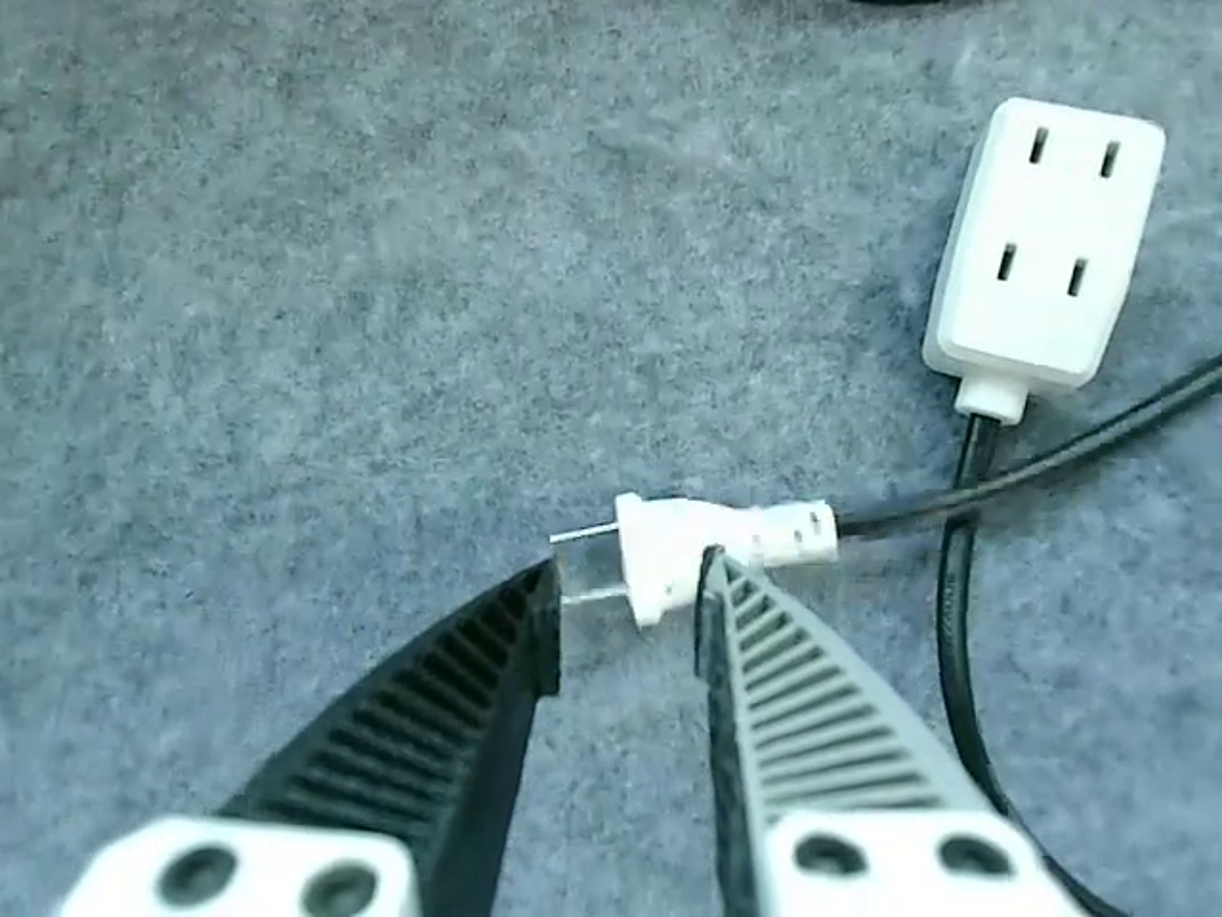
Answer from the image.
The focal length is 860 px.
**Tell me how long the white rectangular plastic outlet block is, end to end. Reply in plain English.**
close to 5.7 centimetres

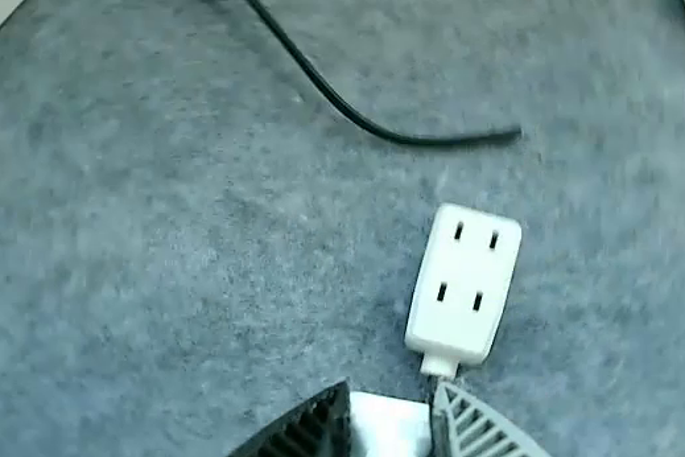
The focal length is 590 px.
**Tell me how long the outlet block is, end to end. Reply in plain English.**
close to 5.8 centimetres

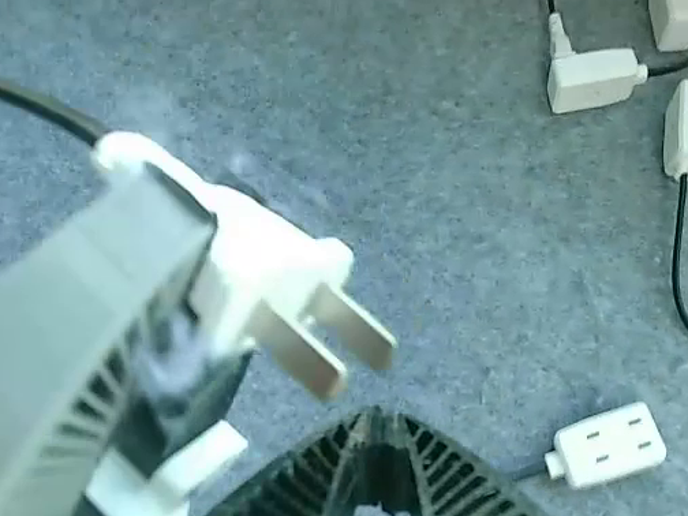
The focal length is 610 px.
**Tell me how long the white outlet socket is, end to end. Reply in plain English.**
close to 5.8 centimetres

